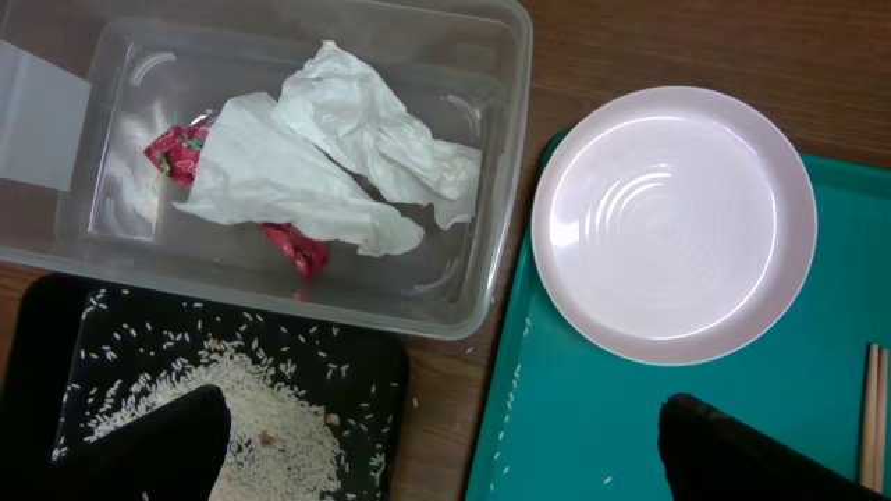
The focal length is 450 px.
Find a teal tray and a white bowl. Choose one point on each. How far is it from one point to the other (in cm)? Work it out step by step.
Teal tray: at (577, 440), depth ≈ 32.1 cm
White bowl: at (675, 209), depth ≈ 32.2 cm
Offset across the image ≈ 17.9 cm
Depth offset = 32.2 - 32.1 = 0.1 cm
Straight-line distance = sqrt(offset across the image^2 + depth offset^2) = sqrt(17.9^2 + 0.1^2) = 17.9 cm
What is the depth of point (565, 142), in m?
0.308
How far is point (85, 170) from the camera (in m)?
0.333
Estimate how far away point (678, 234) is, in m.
0.321
